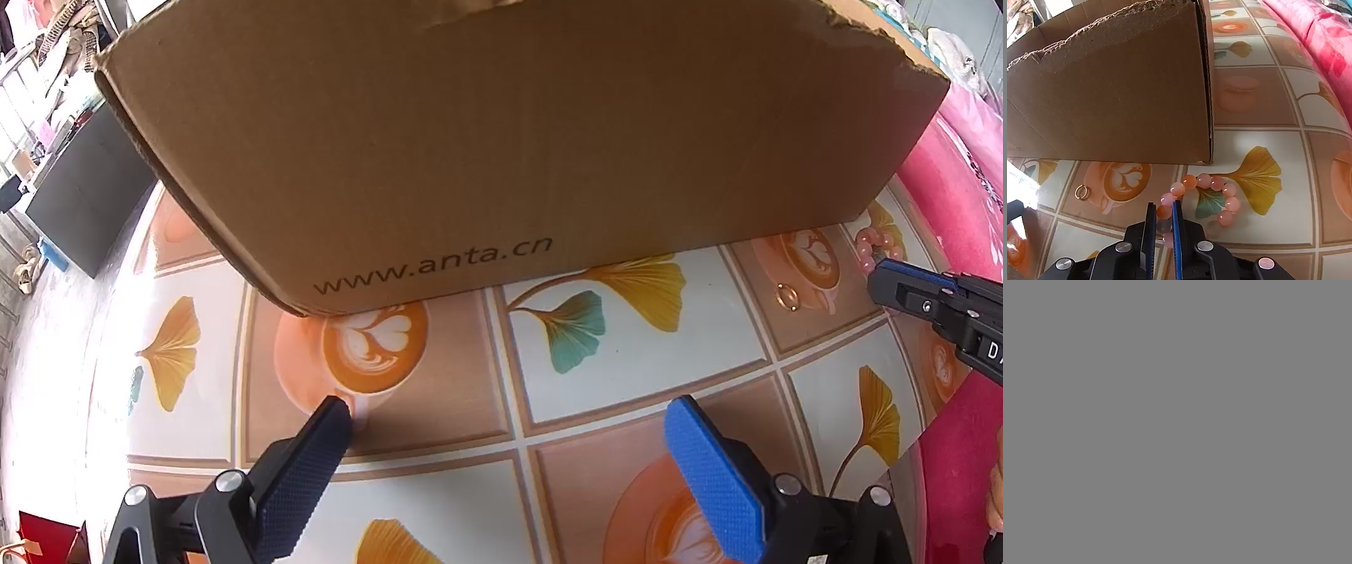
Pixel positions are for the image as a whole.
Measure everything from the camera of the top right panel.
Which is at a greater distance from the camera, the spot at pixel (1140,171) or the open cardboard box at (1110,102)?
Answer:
That's the spot at pixel (1140,171).
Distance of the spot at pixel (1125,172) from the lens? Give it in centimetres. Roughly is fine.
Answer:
Depth: 15 centimetres.
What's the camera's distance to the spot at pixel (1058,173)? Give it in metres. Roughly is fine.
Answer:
Maybe 0.16 metres.
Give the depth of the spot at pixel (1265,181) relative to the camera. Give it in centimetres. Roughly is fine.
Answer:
12 centimetres or so.
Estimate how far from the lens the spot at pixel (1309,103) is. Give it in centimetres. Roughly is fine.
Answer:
It's about 16 centimetres away.
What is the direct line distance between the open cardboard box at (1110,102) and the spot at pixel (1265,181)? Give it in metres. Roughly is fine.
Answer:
Approximately 0.11 metres.
